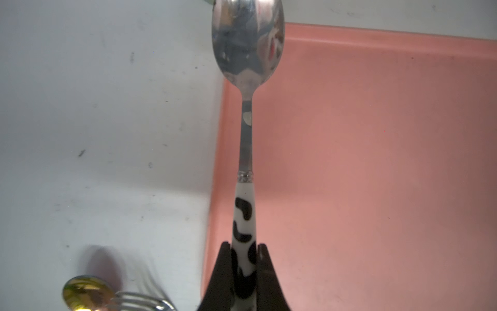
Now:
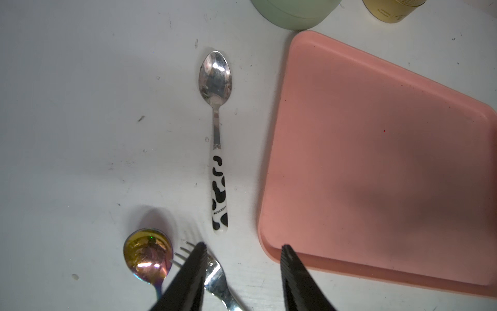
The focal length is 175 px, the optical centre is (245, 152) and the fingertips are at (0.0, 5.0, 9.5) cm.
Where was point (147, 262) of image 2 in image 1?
[87, 309]
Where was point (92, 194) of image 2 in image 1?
[41, 237]
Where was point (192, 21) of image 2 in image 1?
[126, 32]
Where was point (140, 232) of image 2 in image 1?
[75, 280]
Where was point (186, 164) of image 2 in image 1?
[130, 196]
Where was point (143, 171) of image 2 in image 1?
[87, 209]
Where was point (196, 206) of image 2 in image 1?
[144, 242]
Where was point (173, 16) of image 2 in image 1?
[106, 31]
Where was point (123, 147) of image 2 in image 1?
[67, 186]
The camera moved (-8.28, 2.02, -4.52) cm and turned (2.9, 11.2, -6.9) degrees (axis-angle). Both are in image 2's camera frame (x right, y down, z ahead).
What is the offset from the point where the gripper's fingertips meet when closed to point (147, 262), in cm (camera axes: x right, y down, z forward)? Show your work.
In image 1: (87, 309)
Lens distortion: small
Without the rotation = (87, 309) rotated by (-2.9, -11.2, 6.9) degrees = (-29, 342)
Shift in x = -29 - 147 = -176 px
Pixels from centre = -29 - 245 = -274 px
Depth = (focal length × move right - pixels from centre × move ahead) / shift = (175 × (-8.28) - (-274) × (-4.52)) / (-176) = (-1449 - 1238.48) / (-176) = -2687.48 / (-176) = 15.3 cm
Right of the camera ≈ -8.6 cm
Down from the camera ≈ 9.1 cm
From the fingertips = (right, down, depth) - fingertips = (-8.6, 9.1, 15.3) - (0.0, 5.0, 9.5) = (-8.6, 4.1, 5.8) cm
Is that point where the fingertips would close? no
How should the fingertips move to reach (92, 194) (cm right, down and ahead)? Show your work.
In image 1: (41, 237)
Lens distortion: small
Without the rotation = (41, 237) rotated by (-2.9, -11.2, 6.9) degrees = (-89, 242)
Shift in x = -89 - 92 = -181 px
Pixels from centre = -89 - 245 = -334 px
Depth = (focal length × move right - pixels from centre × move ahead) / shift = (175 × (-8.28) - (-334) × (-4.52)) / (-181) = (-1449 - 1509.68) / (-181) = -2958.68 / (-181) = 16.3 cm
Right of the camera ≈ -14.4 cm
Down from the camera ≈ 3.7 cm
From the fingertips = (right, down, depth) - fingertips = (-14.4, 3.7, 16.3) - (0.0, 5.0, 9.5) = (-14.4, -1.3, 6.8) cm
Is that point where the fingertips would close? no
